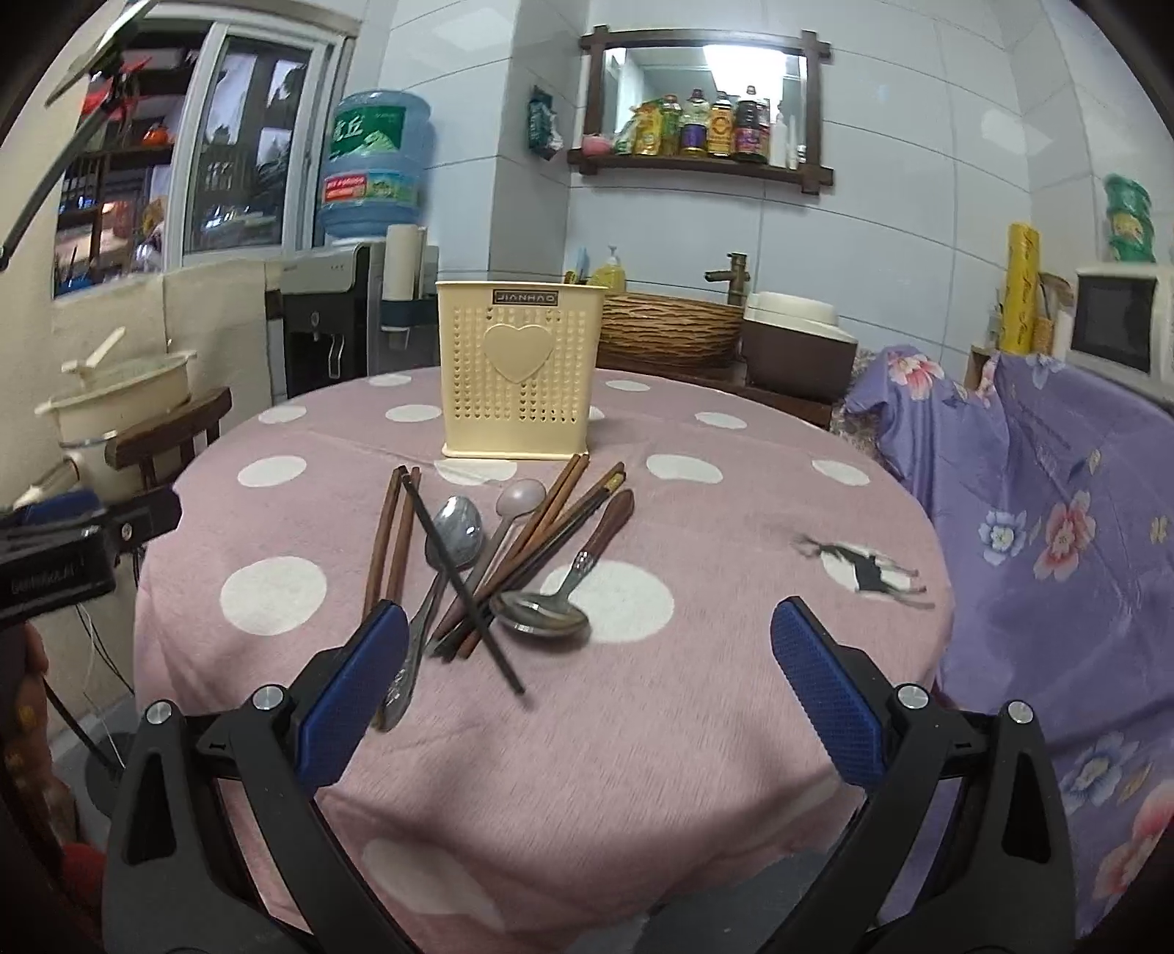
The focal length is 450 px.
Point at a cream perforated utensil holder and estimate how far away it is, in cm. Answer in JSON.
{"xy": [520, 375], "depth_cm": 37.0}
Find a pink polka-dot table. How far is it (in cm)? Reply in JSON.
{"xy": [696, 705], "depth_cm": 16.8}
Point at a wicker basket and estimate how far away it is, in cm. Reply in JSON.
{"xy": [671, 323], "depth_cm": 85.7}
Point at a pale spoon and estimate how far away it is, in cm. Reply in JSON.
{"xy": [520, 500], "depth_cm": 30.3}
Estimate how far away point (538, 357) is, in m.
0.365
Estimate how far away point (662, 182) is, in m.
1.106
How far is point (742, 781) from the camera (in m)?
0.132
